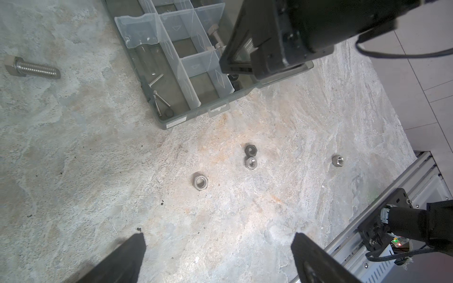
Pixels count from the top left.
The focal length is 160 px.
- Which way must you shift to be aligned with the silver nut located at [337, 159]: left or right?
- right
- Is the black nut located at [250, 148] located on the left relative to the gripper in this image? True or false?
- false
- How far should the end effector advance along its axis to be level with the silver nut located at [337, 159] (millimetres)?
- 262 mm
